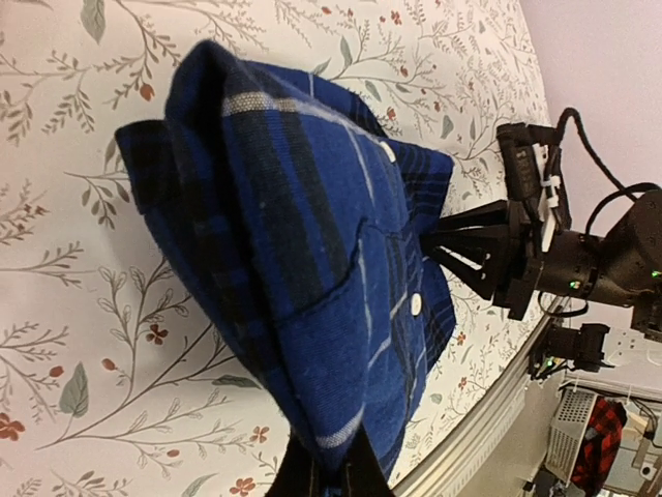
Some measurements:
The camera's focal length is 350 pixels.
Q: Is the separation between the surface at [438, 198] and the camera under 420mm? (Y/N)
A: Y.
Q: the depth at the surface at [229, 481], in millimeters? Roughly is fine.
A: That's 202mm.
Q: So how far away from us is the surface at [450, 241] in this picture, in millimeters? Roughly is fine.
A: It's 275mm away.
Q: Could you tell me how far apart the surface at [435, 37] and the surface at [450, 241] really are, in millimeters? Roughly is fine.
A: Straight line: 237mm.
